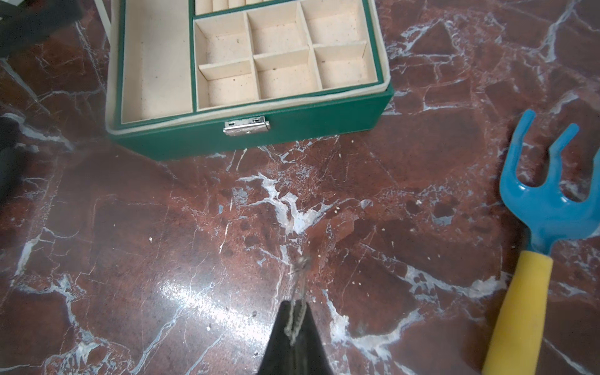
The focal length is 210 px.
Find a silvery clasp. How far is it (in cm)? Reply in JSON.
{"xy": [246, 125], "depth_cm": 16.5}
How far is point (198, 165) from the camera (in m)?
0.225
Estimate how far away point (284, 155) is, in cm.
21.8
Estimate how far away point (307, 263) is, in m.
0.199
